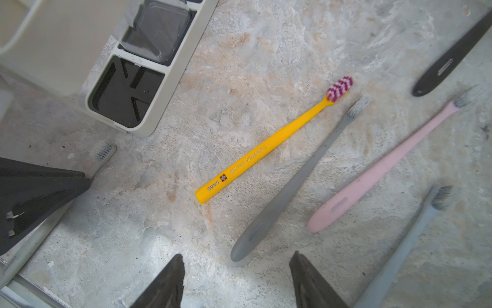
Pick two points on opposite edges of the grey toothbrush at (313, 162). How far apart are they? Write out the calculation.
Physical span ≈ 19.5 cm
Edges: (232, 260), (368, 97)
Span in the image = sqrt((368 - 232)^2 + (260 - 97)^2) = 212 px
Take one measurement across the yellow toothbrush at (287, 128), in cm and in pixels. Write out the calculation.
Physical span ≈ 18.2 cm
Edges: (197, 199), (352, 79)
Span in the image = sqrt((352 - 197)^2 + (199 - 79)^2) = 196 px
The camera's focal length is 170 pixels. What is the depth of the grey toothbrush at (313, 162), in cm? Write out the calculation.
Depth = focal length * physical span / span in the image = 170 * 19.5 / 212 = 15.6 cm
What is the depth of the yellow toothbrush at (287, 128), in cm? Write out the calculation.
Depth = focal length * physical span / span in the image = 170 * 18.2 / 196 = 15.8 cm
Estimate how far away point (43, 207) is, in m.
0.163
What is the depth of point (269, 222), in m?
0.164
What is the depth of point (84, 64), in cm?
11.2
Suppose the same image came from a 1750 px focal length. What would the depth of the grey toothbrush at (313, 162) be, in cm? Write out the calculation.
Depth = focal length * physical span / span in the image = 1750 * 19.5 / 212 = 161.0 cm
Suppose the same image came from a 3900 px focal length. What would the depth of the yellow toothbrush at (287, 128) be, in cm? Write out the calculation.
Depth = focal length * physical span / span in the image = 3900 * 18.2 / 196 = 362.1 cm
